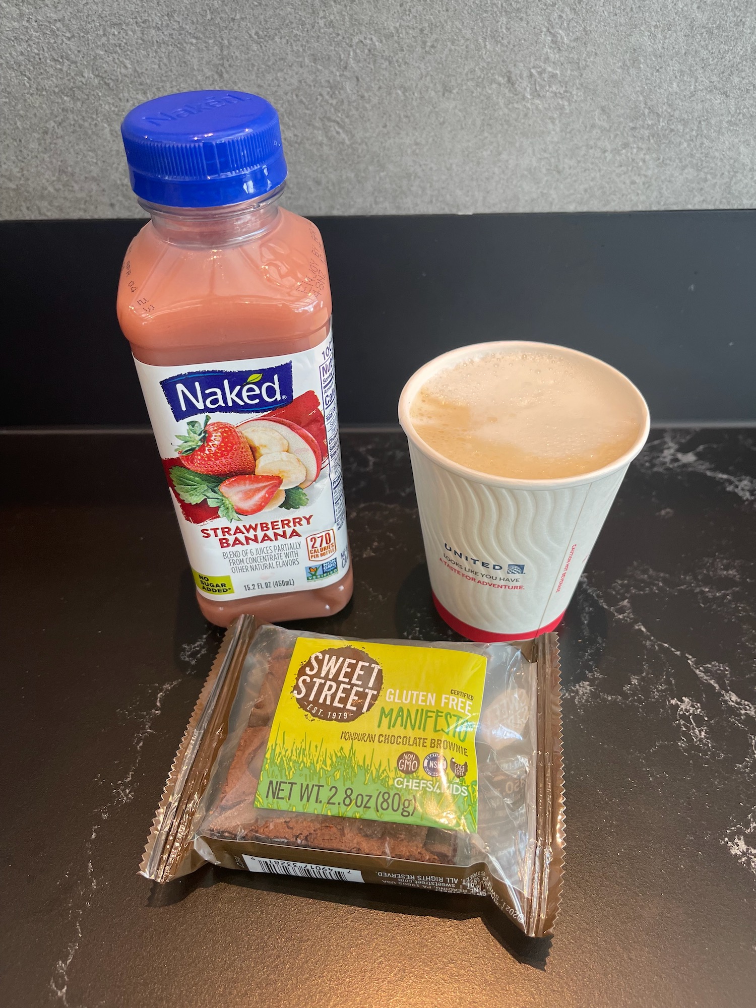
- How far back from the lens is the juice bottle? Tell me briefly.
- 12.1 inches from the camera.
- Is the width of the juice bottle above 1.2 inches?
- Yes.
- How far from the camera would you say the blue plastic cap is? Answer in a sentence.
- I'd estimate 10.8 inches.
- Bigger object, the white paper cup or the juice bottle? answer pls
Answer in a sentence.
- The juice bottle is bigger.
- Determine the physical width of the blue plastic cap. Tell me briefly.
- The blue plastic cap: about 1.8 inches.
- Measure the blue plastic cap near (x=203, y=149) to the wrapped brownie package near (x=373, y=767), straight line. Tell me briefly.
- approx 7.7 inches
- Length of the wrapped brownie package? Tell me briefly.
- Around 4.9 inches long.
